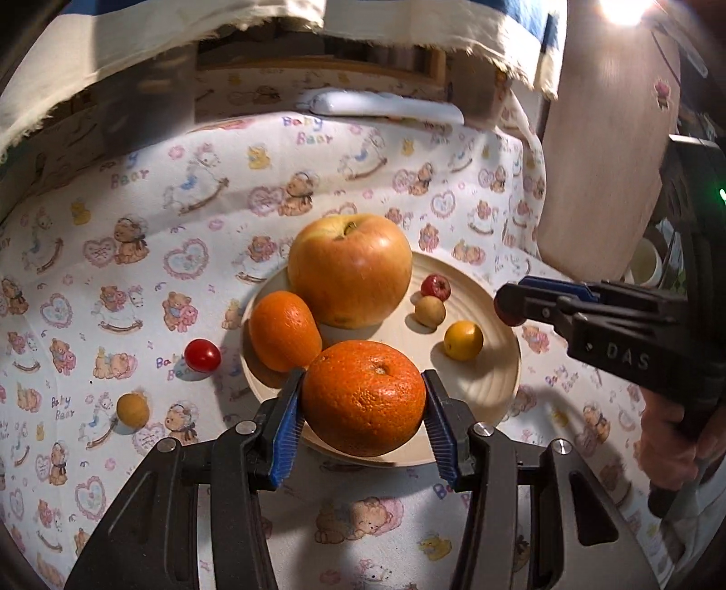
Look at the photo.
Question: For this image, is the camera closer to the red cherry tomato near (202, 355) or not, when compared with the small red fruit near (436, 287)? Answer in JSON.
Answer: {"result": true}

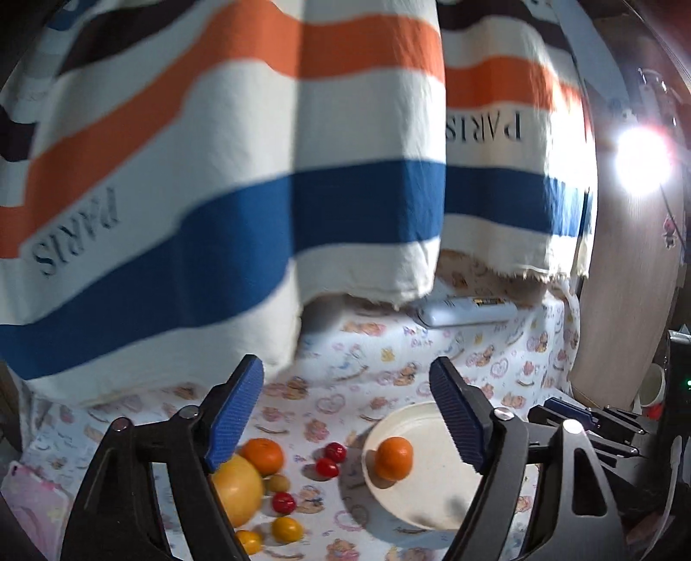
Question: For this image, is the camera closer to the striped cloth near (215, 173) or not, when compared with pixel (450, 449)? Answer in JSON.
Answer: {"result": true}

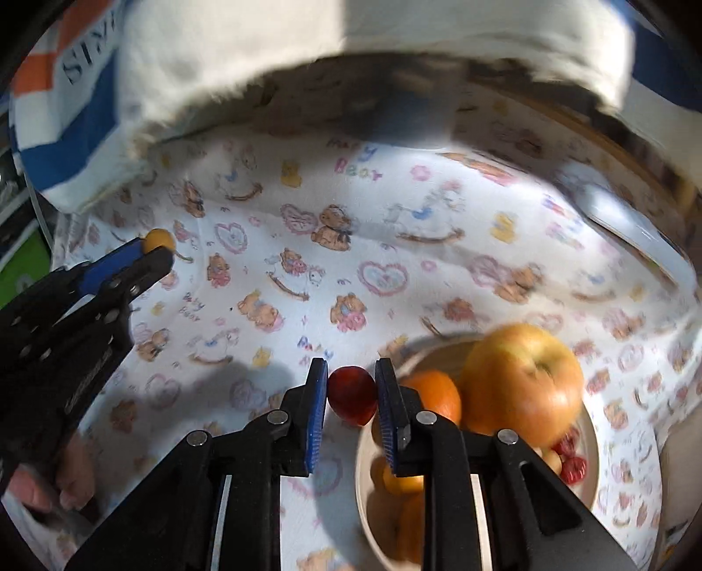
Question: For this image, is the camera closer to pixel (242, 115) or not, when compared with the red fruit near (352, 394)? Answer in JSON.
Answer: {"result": false}

